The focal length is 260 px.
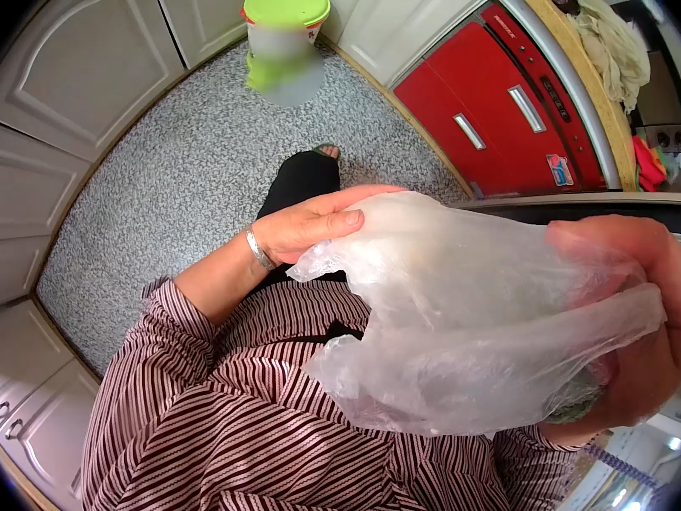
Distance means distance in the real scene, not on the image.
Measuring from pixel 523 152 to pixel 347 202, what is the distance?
690mm

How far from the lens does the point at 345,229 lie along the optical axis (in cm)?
23.5

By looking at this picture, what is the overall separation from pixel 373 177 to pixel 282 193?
0.555 m

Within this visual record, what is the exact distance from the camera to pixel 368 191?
282 millimetres

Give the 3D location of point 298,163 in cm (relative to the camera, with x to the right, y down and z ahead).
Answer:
(-7.9, -17.3, 46.9)

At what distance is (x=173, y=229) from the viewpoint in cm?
77.0

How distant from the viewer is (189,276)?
10.84 inches

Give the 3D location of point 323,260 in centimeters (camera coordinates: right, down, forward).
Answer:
(-1.5, 0.4, 23.1)

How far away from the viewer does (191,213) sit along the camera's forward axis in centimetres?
78.6

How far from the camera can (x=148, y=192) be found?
28.83 inches

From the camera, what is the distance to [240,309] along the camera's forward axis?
0.366m

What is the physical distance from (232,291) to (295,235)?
0.109 m

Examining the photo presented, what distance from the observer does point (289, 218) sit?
0.264 m

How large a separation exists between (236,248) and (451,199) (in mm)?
979

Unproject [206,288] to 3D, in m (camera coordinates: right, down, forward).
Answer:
(-0.155, 0.038, 0.275)

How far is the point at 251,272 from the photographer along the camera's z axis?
0.292 meters
